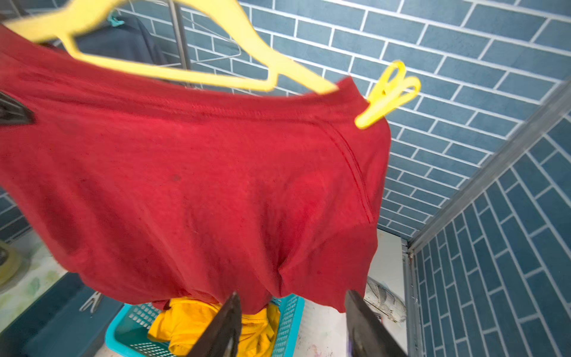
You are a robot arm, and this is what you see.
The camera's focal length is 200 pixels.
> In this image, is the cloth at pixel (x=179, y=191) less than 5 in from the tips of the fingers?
nope
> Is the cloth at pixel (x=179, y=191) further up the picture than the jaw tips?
yep
